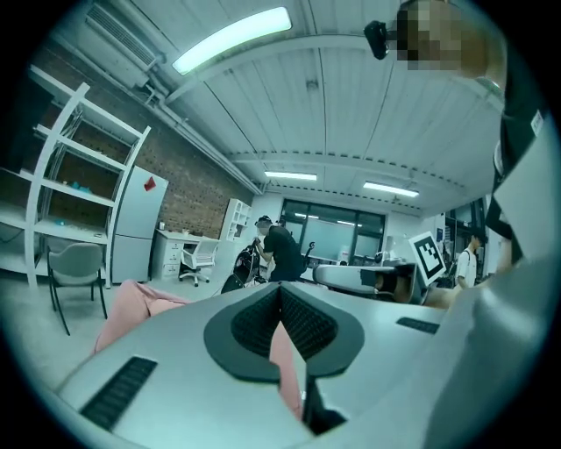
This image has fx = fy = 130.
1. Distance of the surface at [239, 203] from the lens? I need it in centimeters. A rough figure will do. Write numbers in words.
Three hundred fifty-four centimetres.
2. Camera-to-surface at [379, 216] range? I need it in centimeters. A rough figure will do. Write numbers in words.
Three hundred fifty-three centimetres.
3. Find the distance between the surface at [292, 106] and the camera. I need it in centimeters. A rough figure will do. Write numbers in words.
One hundred forty-four centimetres.
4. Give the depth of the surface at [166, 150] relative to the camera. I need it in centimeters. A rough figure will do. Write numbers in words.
One hundred sixty-seven centimetres.
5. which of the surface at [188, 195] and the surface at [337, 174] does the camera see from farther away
The surface at [337, 174].
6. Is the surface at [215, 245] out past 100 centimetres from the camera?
Yes.
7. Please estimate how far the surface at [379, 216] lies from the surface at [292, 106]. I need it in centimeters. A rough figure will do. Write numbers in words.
Three hundred eighty-two centimetres.
